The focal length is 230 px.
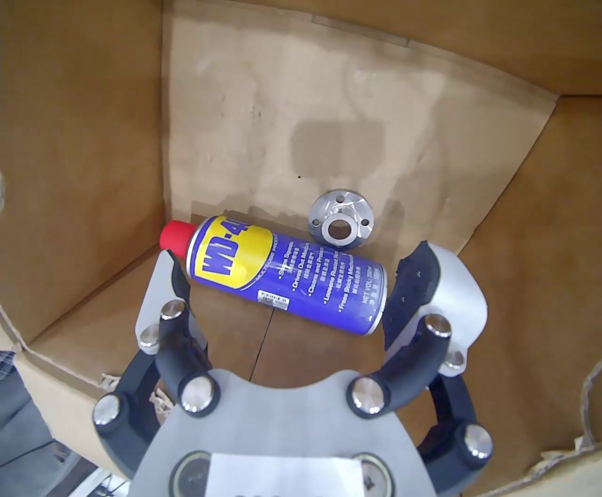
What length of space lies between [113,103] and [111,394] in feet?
0.575

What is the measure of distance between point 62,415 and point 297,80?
29.5 cm

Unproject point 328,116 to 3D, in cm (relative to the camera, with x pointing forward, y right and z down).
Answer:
(16.7, 2.7, -9.4)

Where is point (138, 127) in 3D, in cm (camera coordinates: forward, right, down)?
(17.3, -12.2, -9.0)

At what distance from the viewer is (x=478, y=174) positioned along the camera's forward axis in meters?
0.162

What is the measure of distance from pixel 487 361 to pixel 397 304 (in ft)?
0.336

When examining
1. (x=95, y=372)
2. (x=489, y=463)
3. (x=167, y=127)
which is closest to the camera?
(x=489, y=463)

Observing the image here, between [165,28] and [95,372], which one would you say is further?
[165,28]

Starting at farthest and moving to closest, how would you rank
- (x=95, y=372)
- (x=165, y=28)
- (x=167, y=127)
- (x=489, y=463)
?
(x=167, y=127) → (x=165, y=28) → (x=95, y=372) → (x=489, y=463)

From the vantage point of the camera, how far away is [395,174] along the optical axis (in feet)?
0.577

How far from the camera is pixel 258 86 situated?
0.547 ft

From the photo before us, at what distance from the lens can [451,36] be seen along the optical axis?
11.1 centimetres

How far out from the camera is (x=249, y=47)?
6.13 inches

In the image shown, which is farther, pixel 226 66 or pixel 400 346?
pixel 226 66

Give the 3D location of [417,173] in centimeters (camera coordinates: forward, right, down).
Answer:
(17.2, 9.8, -5.2)

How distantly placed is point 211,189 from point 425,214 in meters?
0.194

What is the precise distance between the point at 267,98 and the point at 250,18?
52 millimetres

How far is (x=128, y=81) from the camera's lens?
0.491 feet

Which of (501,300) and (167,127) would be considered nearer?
(501,300)

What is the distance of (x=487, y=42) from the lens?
0.102 meters

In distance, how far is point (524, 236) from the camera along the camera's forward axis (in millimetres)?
134

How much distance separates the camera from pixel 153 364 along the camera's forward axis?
0.266 ft

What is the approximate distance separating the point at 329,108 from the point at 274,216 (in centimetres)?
10.2
